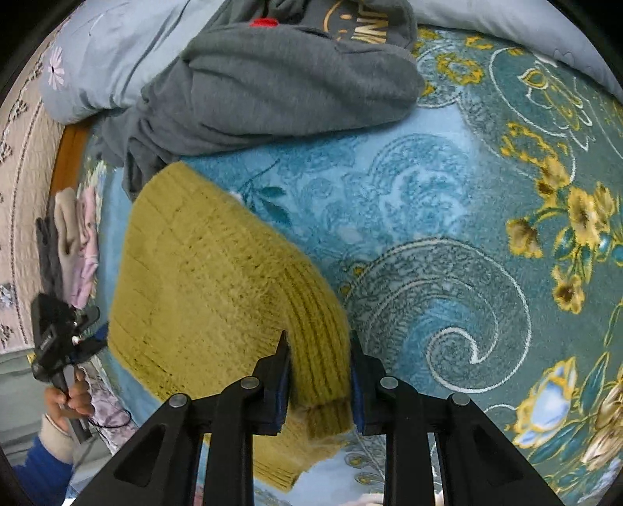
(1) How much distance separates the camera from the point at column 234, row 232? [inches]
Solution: 5.1in.
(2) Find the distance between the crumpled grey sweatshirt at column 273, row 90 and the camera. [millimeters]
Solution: 118mm.
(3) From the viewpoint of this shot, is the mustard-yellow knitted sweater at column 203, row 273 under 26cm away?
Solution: Yep.
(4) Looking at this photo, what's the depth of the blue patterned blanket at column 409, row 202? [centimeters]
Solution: 13.6cm.
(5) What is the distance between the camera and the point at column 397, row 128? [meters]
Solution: 0.133m.
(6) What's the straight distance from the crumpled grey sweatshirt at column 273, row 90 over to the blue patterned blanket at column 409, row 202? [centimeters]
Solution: 11.3cm.
